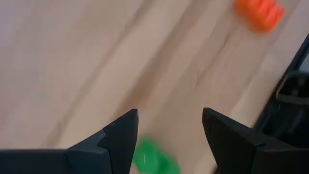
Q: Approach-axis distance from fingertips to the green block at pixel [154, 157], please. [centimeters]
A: 4.7 centimeters
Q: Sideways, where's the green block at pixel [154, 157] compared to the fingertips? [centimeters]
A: left 1.2 centimeters
